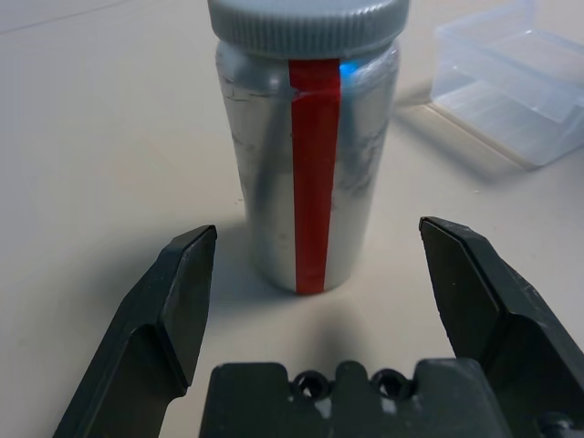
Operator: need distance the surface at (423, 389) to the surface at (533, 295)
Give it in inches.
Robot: 1.5 inches
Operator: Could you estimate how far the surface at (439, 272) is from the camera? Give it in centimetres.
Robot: 11.0 centimetres
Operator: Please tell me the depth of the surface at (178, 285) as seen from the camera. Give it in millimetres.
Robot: 92 millimetres
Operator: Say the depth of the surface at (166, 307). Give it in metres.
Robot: 0.083 metres
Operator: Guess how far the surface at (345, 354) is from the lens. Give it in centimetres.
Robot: 15.3 centimetres
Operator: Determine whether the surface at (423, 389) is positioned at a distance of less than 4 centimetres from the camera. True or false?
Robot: False
